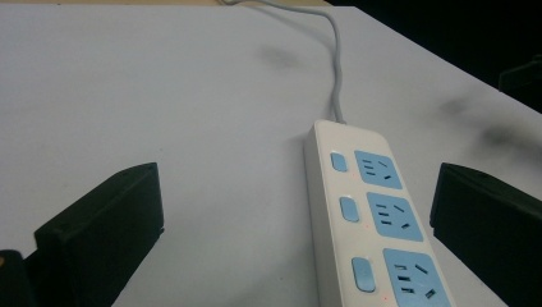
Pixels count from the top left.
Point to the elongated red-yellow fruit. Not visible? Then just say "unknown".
unknown
Is the power strip at pixel (373, 218) nearer to the camera than the spot at pixel (247, 47), or the other way round? Not visible? Then just say "unknown".
power strip at pixel (373, 218)
Range to the spot at pixel (194, 184), in mm? Digits only.
198
